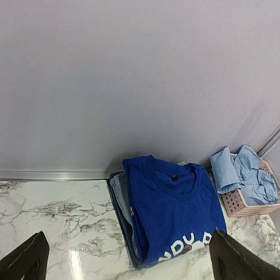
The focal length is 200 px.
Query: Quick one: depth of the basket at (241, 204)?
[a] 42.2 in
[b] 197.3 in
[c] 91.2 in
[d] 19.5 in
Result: [d] 19.5 in
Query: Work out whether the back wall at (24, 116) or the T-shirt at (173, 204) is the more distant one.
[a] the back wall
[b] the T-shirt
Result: [b] the T-shirt
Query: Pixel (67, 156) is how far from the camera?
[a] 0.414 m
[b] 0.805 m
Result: [a] 0.414 m
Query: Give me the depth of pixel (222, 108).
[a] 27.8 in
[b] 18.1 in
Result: [b] 18.1 in
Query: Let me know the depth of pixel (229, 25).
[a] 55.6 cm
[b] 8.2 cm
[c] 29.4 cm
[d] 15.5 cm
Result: [c] 29.4 cm
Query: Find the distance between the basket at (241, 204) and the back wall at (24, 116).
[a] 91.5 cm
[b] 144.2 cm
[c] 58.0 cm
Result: [c] 58.0 cm
